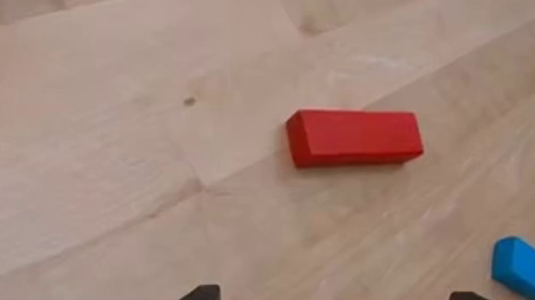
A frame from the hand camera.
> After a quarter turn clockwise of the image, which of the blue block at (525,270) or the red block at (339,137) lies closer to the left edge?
The blue block
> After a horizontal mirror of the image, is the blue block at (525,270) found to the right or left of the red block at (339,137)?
Left
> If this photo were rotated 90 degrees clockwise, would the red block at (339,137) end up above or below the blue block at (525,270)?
Above
